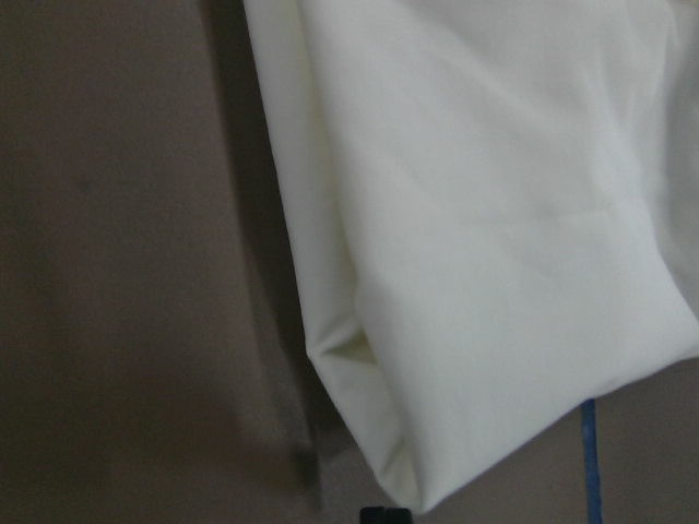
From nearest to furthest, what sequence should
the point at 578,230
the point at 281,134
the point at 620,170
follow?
the point at 281,134, the point at 578,230, the point at 620,170

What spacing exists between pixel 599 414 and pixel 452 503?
0.300 ft

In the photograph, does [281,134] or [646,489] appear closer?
[281,134]

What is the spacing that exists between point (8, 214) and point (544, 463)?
21.6cm

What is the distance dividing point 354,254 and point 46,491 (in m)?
0.10

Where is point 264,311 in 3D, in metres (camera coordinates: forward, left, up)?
(0.159, 0.027, -0.015)

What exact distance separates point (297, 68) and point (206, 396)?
0.343 feet

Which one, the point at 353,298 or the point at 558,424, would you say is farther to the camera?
the point at 558,424

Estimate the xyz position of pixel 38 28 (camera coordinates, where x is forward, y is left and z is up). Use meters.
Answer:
(0.132, 0.081, 0.062)

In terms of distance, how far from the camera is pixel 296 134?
0.16m

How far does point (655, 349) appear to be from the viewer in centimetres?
22.5

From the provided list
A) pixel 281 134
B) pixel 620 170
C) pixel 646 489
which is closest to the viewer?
pixel 281 134

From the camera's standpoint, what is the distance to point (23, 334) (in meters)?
0.13

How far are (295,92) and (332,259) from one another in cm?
5.4

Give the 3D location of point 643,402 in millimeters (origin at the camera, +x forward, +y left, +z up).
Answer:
(255, -148, -69)

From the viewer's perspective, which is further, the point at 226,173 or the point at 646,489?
the point at 646,489

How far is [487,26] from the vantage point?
0.650 feet

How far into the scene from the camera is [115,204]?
5.47 inches

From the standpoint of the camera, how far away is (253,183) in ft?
0.52

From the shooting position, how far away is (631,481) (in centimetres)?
24.9

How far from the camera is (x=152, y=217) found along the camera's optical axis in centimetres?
14.3

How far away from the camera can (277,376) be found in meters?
0.16

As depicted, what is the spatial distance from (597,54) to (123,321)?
0.23m
